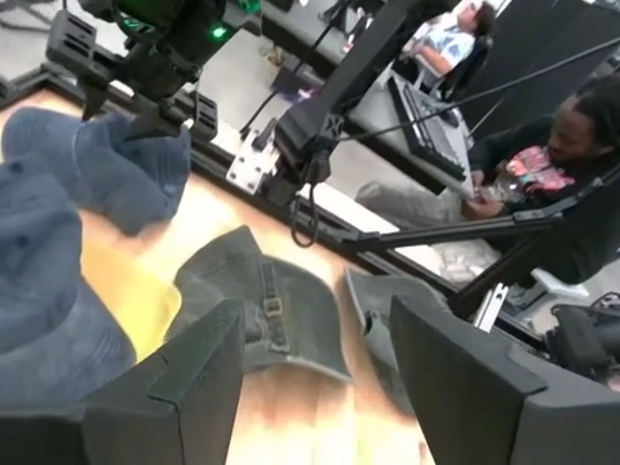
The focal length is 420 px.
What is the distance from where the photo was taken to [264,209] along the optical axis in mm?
641

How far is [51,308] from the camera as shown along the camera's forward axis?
26.7 cm

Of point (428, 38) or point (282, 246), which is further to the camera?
point (428, 38)

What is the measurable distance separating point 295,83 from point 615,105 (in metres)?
2.258

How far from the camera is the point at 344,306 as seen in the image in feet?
1.961

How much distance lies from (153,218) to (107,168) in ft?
0.244

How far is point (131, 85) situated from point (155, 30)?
65mm

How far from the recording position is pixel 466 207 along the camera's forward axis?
136.9 centimetres

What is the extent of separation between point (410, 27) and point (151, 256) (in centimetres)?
40.7

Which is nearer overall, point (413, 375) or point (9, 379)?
point (413, 375)

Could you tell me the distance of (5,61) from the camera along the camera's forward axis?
1888 millimetres

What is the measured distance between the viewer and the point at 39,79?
542mm

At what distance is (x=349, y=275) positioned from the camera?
1.978ft

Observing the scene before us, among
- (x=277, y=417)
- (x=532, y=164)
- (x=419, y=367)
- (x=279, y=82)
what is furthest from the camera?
(x=279, y=82)

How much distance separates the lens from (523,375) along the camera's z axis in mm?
65

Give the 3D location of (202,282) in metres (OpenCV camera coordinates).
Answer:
(-0.122, 0.056, 0.461)

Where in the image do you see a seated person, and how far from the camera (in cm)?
[581, 123], 126.5 cm

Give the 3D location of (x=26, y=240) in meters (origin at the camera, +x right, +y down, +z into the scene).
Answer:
(-0.194, 0.006, 0.269)
